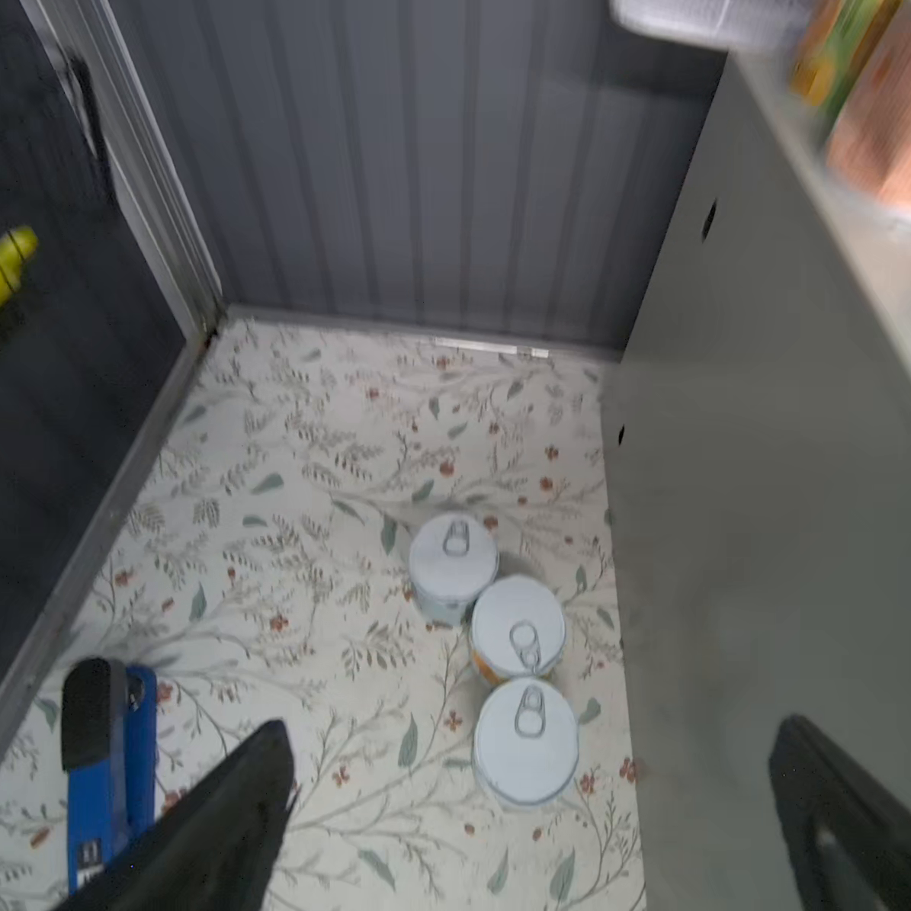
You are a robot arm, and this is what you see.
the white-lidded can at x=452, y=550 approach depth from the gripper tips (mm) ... 286
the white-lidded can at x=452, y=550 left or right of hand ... left
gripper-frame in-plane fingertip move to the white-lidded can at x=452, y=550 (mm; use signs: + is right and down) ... (-61, 170)
